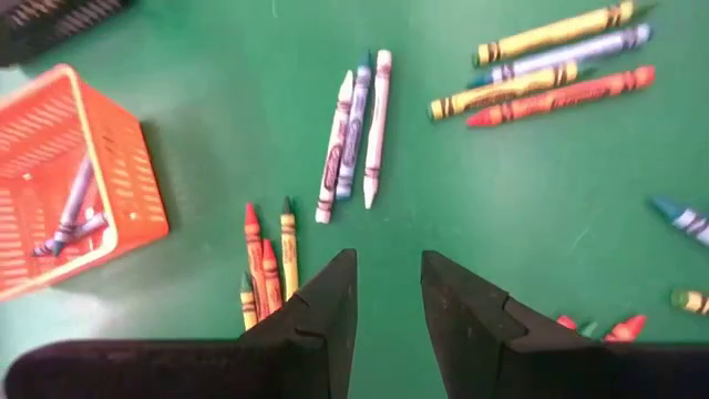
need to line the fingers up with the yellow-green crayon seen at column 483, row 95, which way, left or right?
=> right
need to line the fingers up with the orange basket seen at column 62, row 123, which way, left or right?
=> left
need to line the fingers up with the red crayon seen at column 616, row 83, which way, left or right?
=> right
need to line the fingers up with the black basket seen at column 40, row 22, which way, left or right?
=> left
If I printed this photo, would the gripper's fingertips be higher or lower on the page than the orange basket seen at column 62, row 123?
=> lower
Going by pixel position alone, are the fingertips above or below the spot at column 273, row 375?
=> above
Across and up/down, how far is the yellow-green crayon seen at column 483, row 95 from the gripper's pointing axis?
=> right 59 millimeters, then up 43 millimeters
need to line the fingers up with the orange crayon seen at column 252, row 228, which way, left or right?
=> left
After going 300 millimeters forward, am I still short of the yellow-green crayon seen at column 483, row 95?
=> no
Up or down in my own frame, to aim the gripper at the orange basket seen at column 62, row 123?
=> up
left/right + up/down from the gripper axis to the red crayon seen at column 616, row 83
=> right 123 millimeters, then up 51 millimeters
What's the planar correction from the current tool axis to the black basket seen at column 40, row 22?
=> left 235 millimeters, then up 89 millimeters
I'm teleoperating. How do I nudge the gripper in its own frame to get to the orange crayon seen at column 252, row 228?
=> left 77 millimeters, then down 37 millimeters, then forward 110 millimeters
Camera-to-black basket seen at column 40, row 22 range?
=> 252 millimeters
